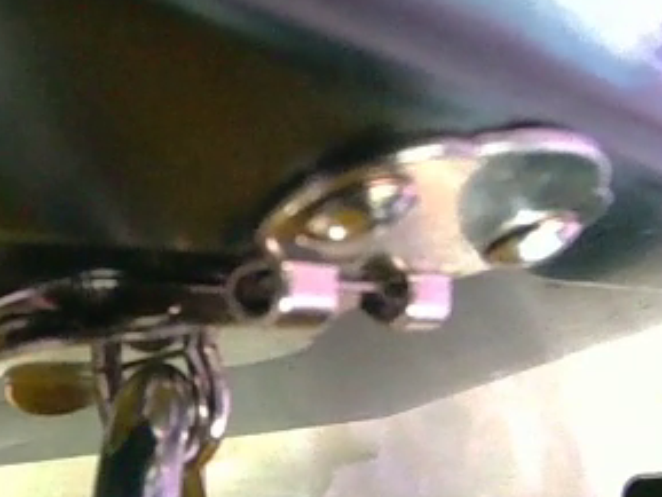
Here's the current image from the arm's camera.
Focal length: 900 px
> Is the point at (660, 427) nearer the camera than the point at (289, 440) is?
No
> I'd like the distance from the camera to the point at (530, 388).
31.3 centimetres
> the camera and the point at (440, 456) less than 10 centimetres apart?
No
> camera distance: the point at (544, 388) less than the point at (459, 486)?
No
> the camera and the point at (573, 369) less than 90 centimetres apart?
Yes
